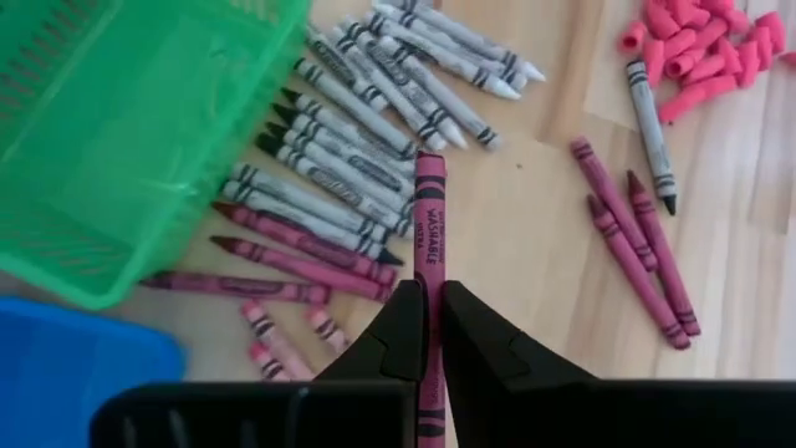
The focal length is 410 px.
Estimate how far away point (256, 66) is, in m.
0.144
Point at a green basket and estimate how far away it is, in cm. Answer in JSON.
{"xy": [142, 80], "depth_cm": 18.9}
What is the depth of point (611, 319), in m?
0.209
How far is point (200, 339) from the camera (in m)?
0.179
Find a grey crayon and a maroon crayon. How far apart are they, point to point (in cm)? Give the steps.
Grey crayon: at (642, 95), depth ≈ 22.7 cm
Maroon crayon: at (644, 210), depth ≈ 21.5 cm
Difference in the image plane ≈ 6.6 cm
Depth difference = 22.7 − 21.5 = 1.2 cm
Total distance = √(difference in the image plane² + depth difference²) = √(6.6² + 1.2²) = 6.7 cm
